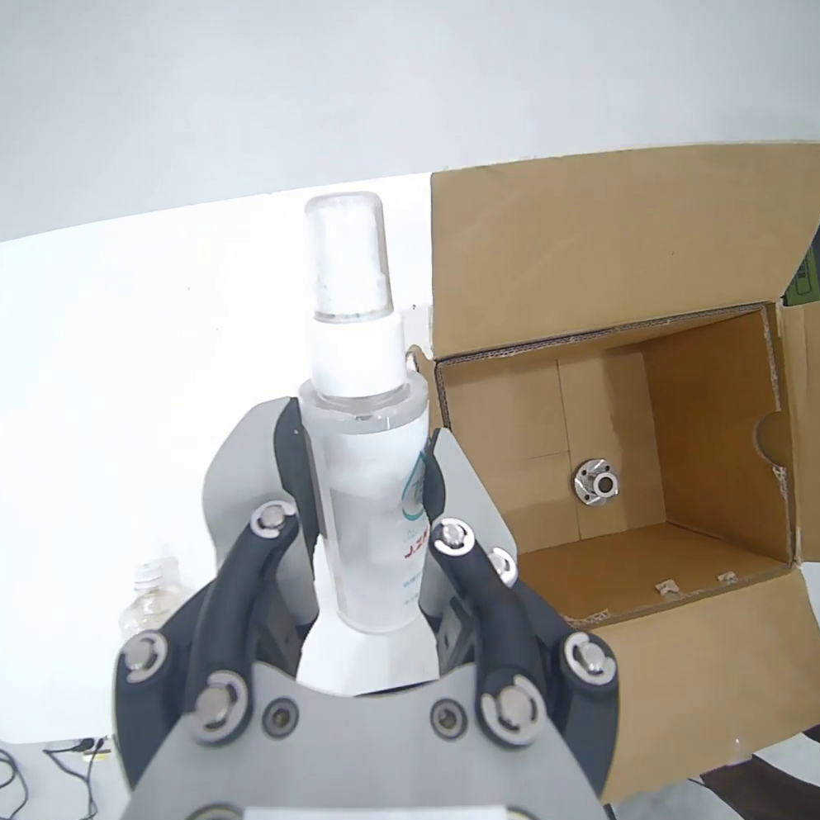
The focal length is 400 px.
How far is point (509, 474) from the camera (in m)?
0.45
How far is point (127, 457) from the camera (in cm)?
44.1
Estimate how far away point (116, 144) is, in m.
0.88
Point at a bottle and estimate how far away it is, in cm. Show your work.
Location: (362, 404)
Opposite edges: (301, 413), (427, 412)
Apparent size = √((427 − 301)² + (413 − 412)²) = 126 px
True size ≈ 3.4 cm
Depth = focal length × true size ÷ apparent size = 400 × 3.4 ÷ 126 = 10.8 cm
